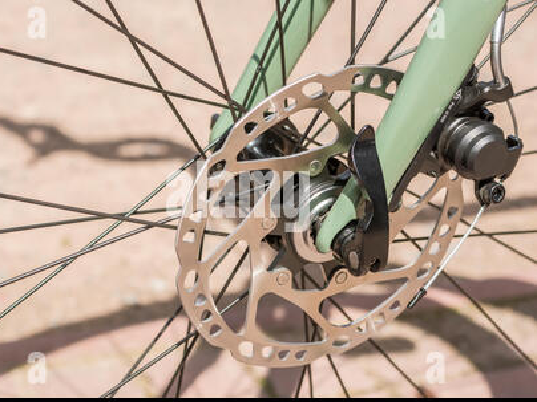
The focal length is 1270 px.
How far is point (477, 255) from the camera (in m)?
0.850
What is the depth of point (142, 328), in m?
0.788
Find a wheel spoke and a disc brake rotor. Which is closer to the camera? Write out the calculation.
Wheel spoke: at (168, 352), depth ≈ 67.0 cm
Disc brake rotor: at (271, 220), depth ≈ 60.3 cm
Comparison: 60.3 < 67.0
Closer: disc brake rotor
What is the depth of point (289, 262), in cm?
62.8
